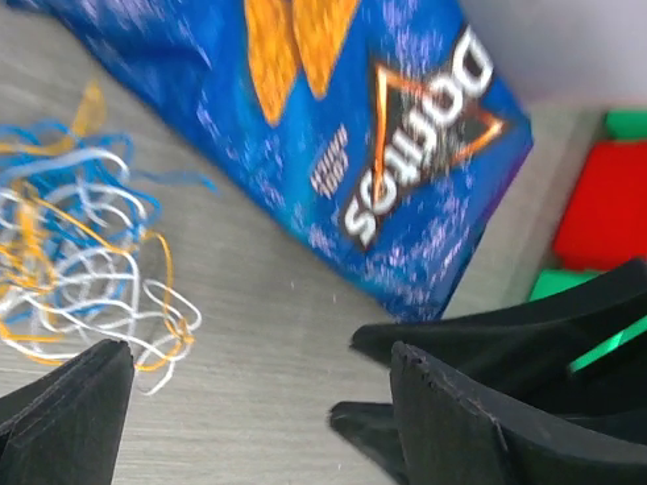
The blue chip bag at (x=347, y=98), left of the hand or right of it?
right
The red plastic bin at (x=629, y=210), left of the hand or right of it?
right
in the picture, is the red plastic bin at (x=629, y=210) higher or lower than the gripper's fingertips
higher
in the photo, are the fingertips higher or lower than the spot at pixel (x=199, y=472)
higher
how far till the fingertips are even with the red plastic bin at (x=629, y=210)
22.2 cm
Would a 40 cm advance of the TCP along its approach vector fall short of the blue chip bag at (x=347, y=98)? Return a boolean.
false
